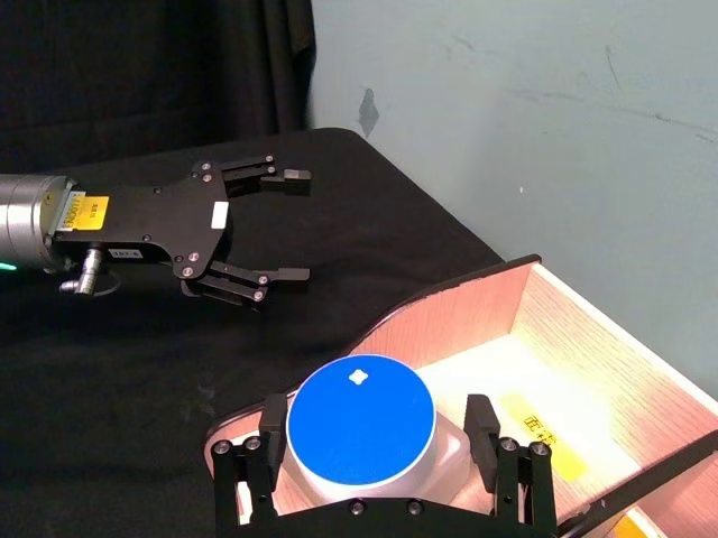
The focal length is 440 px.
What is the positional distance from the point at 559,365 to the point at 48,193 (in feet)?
0.989

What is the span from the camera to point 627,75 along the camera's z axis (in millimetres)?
301

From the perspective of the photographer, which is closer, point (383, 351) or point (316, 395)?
point (316, 395)

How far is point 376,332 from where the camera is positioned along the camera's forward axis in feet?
0.696

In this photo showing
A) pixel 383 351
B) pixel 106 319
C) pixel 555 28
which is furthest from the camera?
pixel 106 319

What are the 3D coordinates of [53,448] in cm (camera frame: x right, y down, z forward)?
(-20.6, 12.2, 29.7)

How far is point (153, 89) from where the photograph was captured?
0.770 metres

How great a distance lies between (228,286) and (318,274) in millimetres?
197

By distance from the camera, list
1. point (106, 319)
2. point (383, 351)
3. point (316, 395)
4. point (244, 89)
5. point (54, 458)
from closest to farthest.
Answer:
point (316, 395) < point (383, 351) < point (54, 458) < point (106, 319) < point (244, 89)

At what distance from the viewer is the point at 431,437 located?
0.136 m

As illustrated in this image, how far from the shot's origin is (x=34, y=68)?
0.667 m

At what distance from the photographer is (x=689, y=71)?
0.267m

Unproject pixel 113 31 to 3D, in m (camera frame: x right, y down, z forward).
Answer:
(-0.387, -0.380, 0.699)

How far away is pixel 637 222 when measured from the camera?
32.1 centimetres

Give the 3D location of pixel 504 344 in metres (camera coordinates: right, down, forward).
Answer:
(0.087, 0.045, 0.260)

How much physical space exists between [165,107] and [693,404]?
2.823 ft

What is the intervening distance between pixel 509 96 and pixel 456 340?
27.1 cm

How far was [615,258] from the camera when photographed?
0.347m

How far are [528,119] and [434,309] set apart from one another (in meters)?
0.257

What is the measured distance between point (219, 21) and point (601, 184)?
72.2 cm

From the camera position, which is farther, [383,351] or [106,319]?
[106,319]

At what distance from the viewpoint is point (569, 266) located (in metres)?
0.392

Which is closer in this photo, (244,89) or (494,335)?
(494,335)
